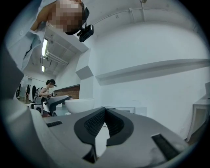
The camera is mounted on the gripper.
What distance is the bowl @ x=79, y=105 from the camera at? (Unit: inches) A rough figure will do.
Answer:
4
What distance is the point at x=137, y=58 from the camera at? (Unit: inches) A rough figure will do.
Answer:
22
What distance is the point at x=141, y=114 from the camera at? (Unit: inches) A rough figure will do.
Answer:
12
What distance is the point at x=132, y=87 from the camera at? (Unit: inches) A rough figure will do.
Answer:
26
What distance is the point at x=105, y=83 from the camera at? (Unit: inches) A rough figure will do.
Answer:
35
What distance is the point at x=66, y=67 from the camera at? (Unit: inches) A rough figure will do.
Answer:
83
